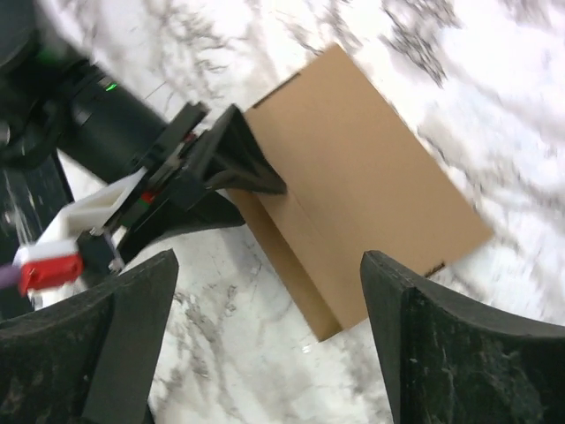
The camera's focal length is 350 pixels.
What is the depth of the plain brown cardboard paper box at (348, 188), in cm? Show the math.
True span: about 15.3 cm
Endpoints: (265, 251), (415, 139)
Span in pixels = sqrt((415 - 265)^2 + (251 - 139)^2) = 187 px
Distance = focal length * true span / span in pixels = 350 * 15.3 / 187 = 28.6 cm
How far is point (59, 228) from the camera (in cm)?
14.6
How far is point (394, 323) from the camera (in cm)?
11.0
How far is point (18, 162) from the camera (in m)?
0.181
